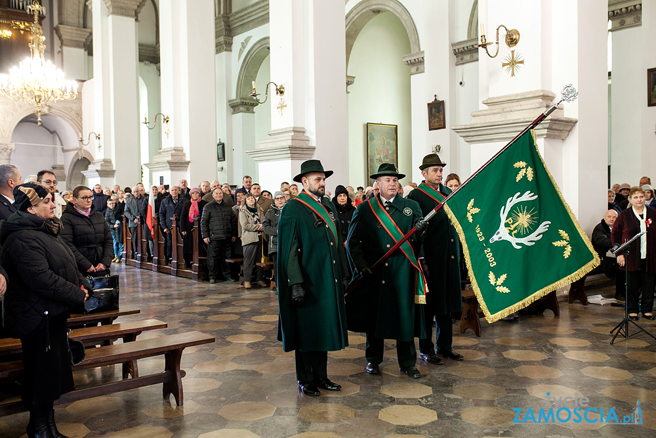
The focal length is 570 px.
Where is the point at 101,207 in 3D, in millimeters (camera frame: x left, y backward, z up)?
(5516, -13906, 271)

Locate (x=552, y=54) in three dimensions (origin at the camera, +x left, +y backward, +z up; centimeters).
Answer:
(-289, -736, 212)

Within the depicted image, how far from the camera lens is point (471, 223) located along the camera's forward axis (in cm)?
465

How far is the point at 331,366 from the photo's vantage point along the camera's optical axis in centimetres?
485

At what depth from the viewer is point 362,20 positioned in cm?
1684

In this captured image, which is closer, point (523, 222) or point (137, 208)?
point (523, 222)

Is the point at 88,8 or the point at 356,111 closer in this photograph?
the point at 356,111

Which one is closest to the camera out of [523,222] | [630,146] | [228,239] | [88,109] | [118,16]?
[523,222]

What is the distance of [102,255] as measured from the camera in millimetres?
5875

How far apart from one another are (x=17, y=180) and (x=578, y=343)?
17.2ft

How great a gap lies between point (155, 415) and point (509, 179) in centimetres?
315

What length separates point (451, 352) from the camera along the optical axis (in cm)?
492

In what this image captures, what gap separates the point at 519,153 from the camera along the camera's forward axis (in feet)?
14.8

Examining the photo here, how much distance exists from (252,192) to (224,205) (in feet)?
1.78

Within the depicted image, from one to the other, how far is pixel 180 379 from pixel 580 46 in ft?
20.5

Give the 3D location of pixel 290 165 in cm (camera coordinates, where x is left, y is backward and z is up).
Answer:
(62, -937, 88)

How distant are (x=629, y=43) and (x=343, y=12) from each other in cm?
682

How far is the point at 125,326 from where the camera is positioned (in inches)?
177

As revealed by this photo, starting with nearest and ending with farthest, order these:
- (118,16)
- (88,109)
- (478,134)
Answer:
(478,134) → (118,16) → (88,109)

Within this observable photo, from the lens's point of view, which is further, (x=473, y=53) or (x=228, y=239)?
(x=473, y=53)

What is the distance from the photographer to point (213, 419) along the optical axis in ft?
12.2

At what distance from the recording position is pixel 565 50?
728 centimetres

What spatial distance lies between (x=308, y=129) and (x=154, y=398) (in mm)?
6274
